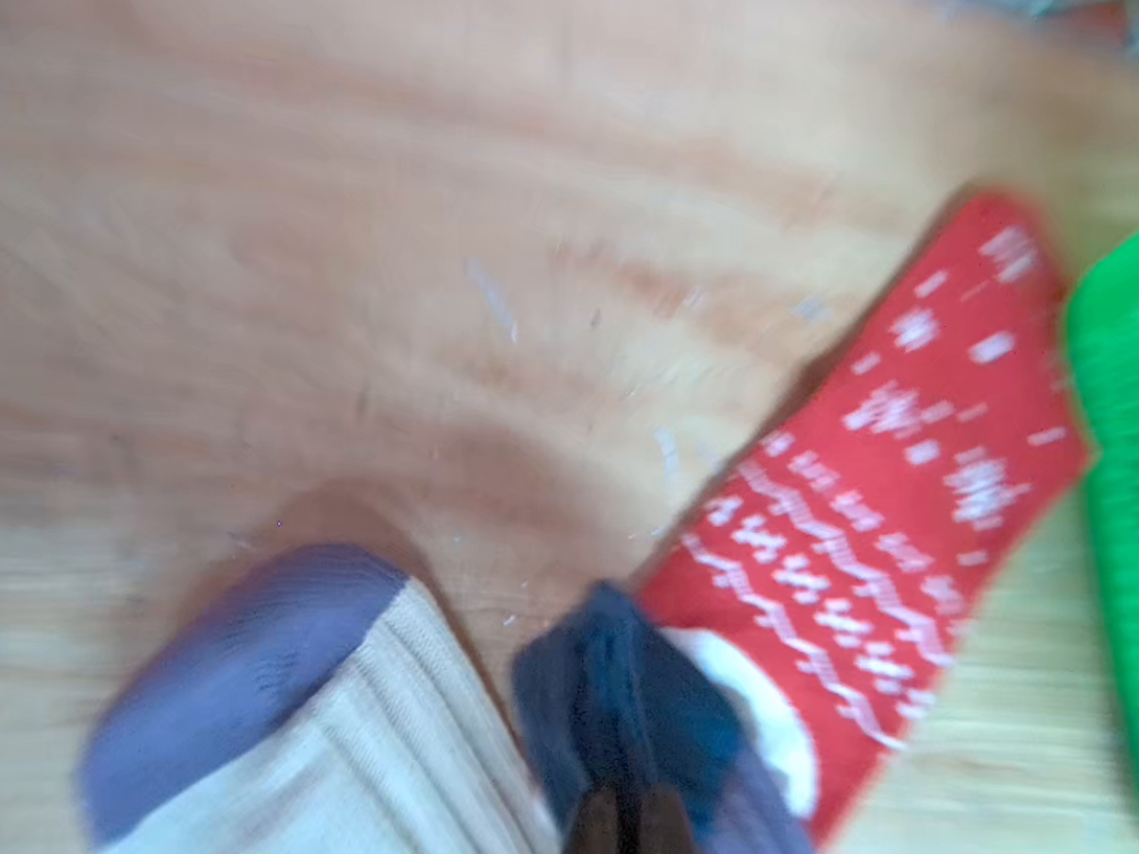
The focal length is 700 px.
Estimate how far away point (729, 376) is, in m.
0.222
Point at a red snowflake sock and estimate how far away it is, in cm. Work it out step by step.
Pixel: (816, 583)
Edges: (784, 419), (988, 578)
Size in pixels = √((988 − 784)² + (578 − 419)²) = 259 px
True size ≈ 7.9 cm
Distance from the camera = focal length × true size / size in pixels = 700 × 7.9 / 259 = 21.4 cm
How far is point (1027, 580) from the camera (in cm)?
23.5
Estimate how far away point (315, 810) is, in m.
0.168
